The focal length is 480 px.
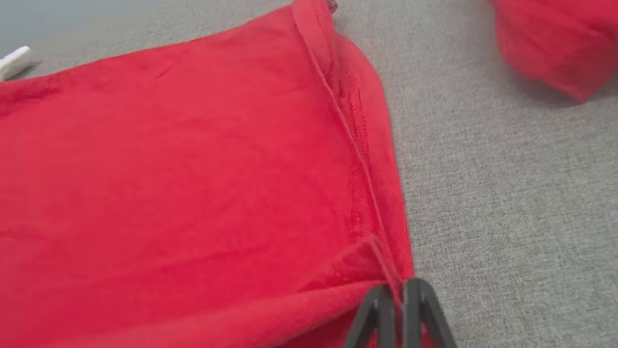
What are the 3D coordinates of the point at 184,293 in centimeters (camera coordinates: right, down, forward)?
(-4.8, 4.7, 18.9)

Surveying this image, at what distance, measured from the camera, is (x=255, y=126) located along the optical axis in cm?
24.5

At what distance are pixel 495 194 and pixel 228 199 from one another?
0.11 metres

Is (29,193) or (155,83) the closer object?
(29,193)

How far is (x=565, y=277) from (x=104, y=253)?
0.616 ft

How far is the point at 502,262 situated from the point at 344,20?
197mm

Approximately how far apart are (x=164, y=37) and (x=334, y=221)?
226mm

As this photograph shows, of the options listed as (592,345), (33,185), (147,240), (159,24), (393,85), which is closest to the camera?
(592,345)

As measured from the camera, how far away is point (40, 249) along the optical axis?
235 millimetres

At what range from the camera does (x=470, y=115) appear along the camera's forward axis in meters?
0.21

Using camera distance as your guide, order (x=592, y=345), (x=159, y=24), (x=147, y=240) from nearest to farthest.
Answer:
(x=592, y=345) < (x=147, y=240) < (x=159, y=24)

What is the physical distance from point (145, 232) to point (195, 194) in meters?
0.03

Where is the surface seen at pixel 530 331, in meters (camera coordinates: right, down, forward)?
(0.070, 0.050, 0.138)

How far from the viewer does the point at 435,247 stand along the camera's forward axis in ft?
0.56

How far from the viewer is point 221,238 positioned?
0.666ft

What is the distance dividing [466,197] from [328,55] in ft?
0.36

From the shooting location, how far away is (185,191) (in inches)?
9.02

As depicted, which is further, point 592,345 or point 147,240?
point 147,240

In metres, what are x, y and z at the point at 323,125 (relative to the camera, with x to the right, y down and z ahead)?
(0.007, -0.022, 0.230)

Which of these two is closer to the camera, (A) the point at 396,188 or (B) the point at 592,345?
(B) the point at 592,345

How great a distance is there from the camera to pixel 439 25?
0.27 meters

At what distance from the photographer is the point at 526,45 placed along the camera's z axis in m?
0.19

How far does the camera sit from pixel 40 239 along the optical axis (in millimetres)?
239
